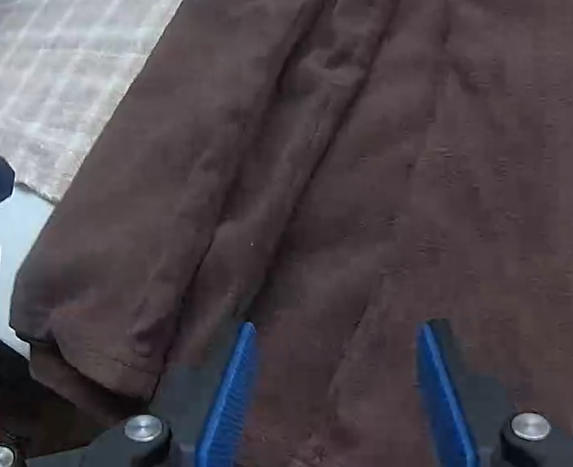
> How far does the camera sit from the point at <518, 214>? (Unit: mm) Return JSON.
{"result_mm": 147}
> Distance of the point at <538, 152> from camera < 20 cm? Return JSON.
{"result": true}
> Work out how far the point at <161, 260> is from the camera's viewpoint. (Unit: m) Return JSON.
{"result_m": 0.183}
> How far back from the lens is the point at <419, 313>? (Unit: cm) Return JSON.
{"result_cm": 15.1}
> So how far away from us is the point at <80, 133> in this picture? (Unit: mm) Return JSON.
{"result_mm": 257}
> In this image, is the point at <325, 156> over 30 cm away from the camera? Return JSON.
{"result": false}
